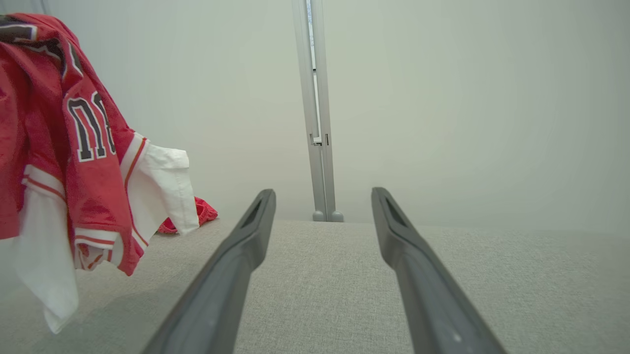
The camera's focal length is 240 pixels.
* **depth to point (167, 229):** 0.484 m
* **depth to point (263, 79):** 0.727 m
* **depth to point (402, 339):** 0.243 m
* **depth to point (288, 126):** 0.755 m
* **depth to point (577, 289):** 0.276 m
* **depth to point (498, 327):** 0.244 m
